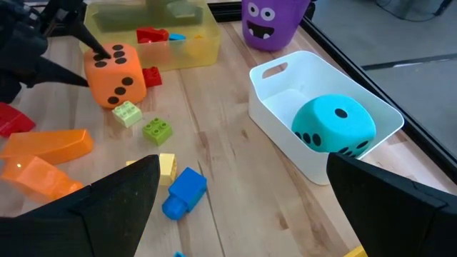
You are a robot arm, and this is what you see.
Question: Interpolating halfway from the small blue block at (188, 188) toward the teal die at (333, 127), is the new point to the right or left of where you started?
Answer: Right

Question: If a scanner read the photo column by column starting from the right, which would it reach first: the teal die at (333, 127) or the small blue block at (188, 188)?
Answer: The teal die

Question: With y measured upward from the image's bottom edge, which of the orange die at (115, 73) or the small blue block at (188, 188) comes first when sorting by y descending?
Answer: The orange die

Question: If something struck the white tray at (310, 79) on its left as seen in the photo, would the white tray at (310, 79) move toward the edge or the middle of the frame?
Answer: The edge

